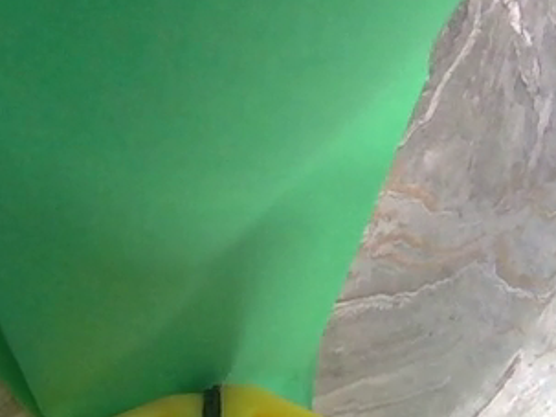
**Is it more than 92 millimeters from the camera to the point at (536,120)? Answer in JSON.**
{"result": true}

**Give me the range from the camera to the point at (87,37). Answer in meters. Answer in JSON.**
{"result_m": 0.063}

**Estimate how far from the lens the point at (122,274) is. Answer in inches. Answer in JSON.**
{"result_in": 3.0}

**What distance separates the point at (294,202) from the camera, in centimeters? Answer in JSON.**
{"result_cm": 9.5}

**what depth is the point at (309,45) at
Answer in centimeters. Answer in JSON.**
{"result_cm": 8.6}

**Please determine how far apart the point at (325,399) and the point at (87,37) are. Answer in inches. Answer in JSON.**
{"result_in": 3.1}

